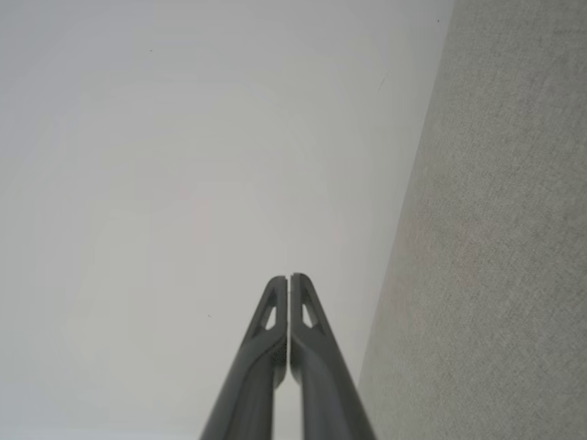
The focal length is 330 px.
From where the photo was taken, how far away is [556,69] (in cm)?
17.0

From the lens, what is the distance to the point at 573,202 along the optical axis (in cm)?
15.6

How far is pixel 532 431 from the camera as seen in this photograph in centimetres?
16.4

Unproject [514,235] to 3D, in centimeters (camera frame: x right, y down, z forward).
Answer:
(12.5, 0.9, 19.0)

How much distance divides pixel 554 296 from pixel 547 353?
29mm

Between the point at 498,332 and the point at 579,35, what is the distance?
156 mm

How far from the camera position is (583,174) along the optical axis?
0.500ft

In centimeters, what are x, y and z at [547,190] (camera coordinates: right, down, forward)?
(12.7, -1.5, 17.1)

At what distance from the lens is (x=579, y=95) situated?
0.158 m

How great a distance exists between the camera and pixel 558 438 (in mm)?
149

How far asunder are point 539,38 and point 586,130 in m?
0.063

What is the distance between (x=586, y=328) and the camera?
0.144 m

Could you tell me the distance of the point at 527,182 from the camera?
0.605ft

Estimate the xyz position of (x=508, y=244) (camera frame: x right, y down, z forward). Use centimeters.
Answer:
(12.4, 1.4, 19.5)

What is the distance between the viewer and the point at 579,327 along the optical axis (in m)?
0.147

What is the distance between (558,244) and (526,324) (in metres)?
0.046
